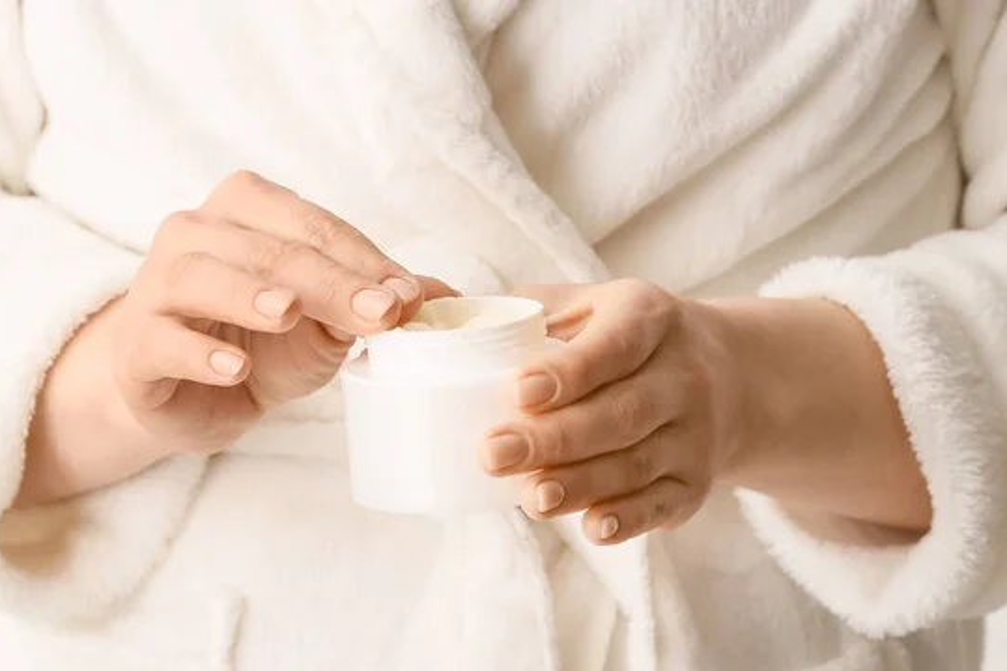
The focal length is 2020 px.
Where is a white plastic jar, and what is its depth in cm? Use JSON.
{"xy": [438, 404], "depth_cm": 66.4}
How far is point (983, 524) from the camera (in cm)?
78.7
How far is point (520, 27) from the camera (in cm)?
81.7
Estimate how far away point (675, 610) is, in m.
0.806
